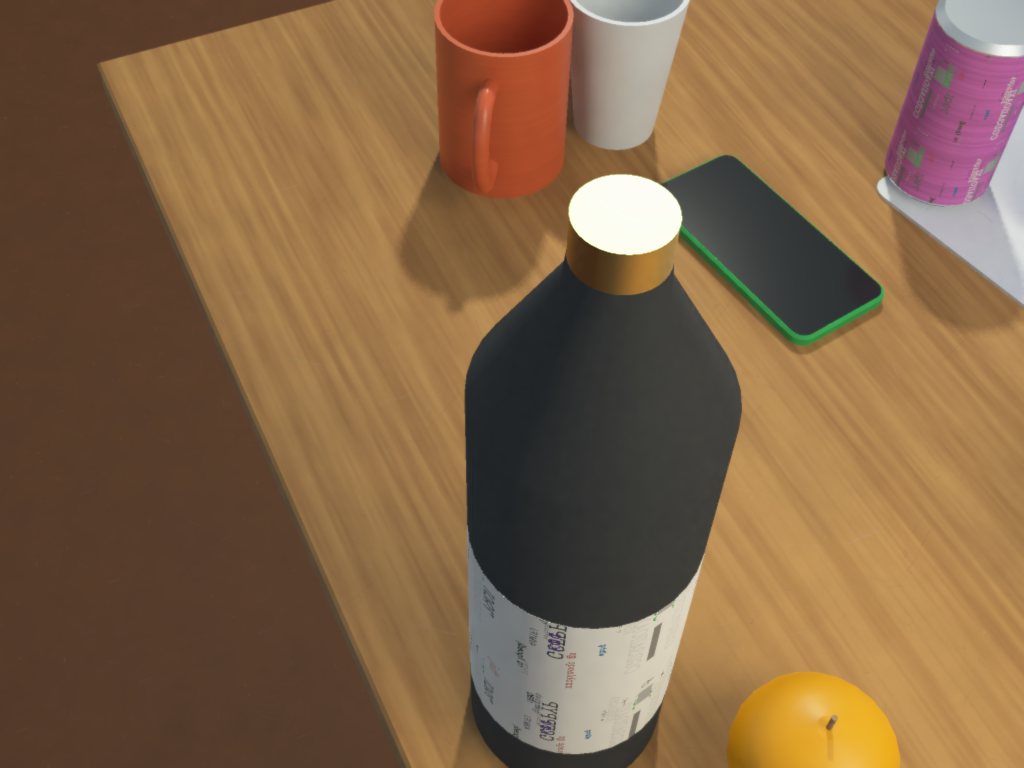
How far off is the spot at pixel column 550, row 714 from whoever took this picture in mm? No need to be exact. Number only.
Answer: 489
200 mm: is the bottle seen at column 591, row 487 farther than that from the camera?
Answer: Yes.
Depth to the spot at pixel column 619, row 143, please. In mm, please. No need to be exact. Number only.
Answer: 802
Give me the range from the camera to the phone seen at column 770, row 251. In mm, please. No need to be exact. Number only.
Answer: 742
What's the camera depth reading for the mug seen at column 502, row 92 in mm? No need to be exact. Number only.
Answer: 712
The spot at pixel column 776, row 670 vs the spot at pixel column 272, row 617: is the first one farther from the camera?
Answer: No.
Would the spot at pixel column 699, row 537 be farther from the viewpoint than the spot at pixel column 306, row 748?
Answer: No.
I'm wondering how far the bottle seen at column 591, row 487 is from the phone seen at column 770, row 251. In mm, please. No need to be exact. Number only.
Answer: 416
